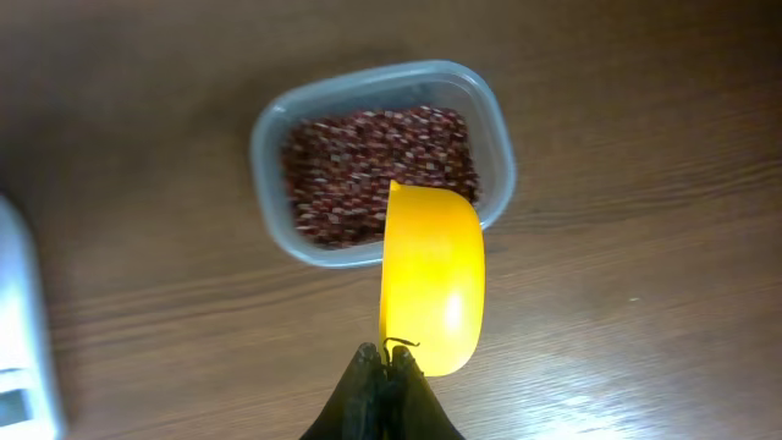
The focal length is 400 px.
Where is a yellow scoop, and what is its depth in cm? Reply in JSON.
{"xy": [433, 248], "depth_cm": 9.7}
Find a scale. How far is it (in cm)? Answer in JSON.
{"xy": [31, 413], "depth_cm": 27.9}
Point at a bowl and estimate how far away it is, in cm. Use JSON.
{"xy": [433, 83], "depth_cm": 27.1}
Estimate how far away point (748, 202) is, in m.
0.329
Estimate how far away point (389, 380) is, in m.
0.077
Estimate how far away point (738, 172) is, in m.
0.332
